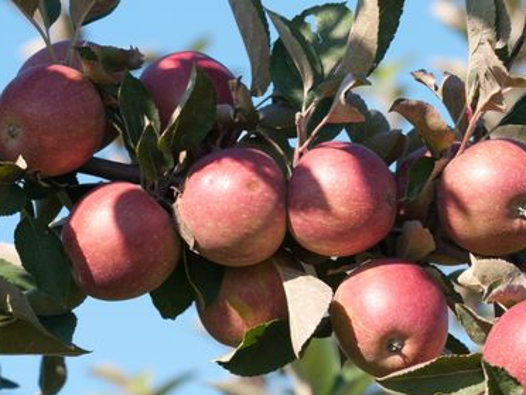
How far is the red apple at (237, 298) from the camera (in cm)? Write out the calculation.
Opposite edges: (202, 325), (281, 278)
True size ≈ 5.7 cm
Size in the image = √((281 − 202)² + (325 − 278)²) = 92 px
Focal length ≈ 3040 px
Depth = focal length × true size / size in the image = 3040 × 5.7 / 92 = 188.3 cm
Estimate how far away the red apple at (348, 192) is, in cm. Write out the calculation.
Opposite edges: (338, 141), (338, 257)
True size ≈ 7.2 cm
Size in the image = 257 − 141 = 116 px
Depth = focal length × true size / size in the image = 3040 × 7.2 / 116 = 188.7 cm
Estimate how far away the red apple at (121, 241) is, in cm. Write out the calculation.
Opposite edges: (118, 181), (118, 301)
True size ≈ 7.3 cm
Size in the image = 301 − 181 = 120 px
Depth = focal length × true size / size in the image = 3040 × 7.3 / 120 = 184.9 cm
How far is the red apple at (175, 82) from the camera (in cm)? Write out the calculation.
Opposite edges: (149, 94), (230, 70)
True size ≈ 5.4 cm
Size in the image = √((230 − 149)² + (94 − 70)²) = 84 px
Depth = focal length × true size / size in the image = 3040 × 5.4 / 84 = 195.4 cm
